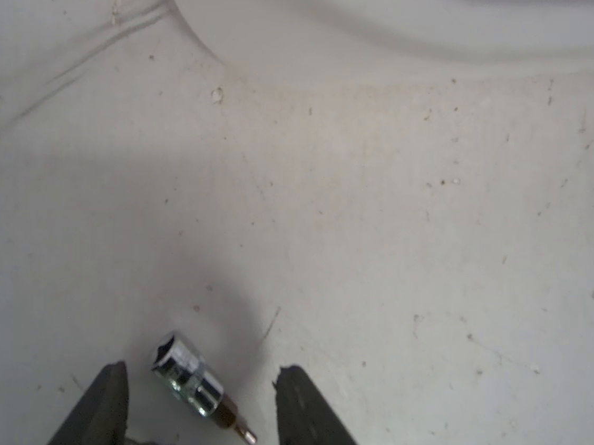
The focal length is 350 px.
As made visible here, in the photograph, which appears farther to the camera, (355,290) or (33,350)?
(355,290)

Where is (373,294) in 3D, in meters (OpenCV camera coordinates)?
(0.022, 0.020, 0.125)

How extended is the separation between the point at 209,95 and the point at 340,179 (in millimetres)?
47

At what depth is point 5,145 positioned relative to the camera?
0.260ft

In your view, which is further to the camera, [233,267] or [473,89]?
[473,89]

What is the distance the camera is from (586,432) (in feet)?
0.525

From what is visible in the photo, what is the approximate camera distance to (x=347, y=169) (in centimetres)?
11.8

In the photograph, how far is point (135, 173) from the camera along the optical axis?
93mm

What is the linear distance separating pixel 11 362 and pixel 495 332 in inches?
5.96

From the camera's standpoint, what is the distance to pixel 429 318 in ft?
0.437

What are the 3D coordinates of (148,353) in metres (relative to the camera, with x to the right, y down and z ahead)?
(-0.043, 0.036, 0.099)

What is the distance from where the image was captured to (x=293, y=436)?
0.094m

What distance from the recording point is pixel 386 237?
0.125 metres

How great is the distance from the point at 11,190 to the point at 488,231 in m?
0.150

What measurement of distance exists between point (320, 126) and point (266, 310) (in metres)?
0.055

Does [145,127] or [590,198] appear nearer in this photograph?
[145,127]

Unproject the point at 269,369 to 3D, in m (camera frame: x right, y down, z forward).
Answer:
(-0.010, 0.041, 0.114)

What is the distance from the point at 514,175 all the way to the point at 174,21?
0.400 feet

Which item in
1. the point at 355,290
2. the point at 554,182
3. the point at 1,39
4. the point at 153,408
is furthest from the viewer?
the point at 554,182

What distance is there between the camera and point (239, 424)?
0.107 meters

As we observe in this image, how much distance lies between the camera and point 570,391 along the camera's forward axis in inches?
6.15

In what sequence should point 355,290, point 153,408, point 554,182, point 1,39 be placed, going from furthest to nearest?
point 554,182, point 355,290, point 153,408, point 1,39

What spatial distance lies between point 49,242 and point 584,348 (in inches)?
7.13
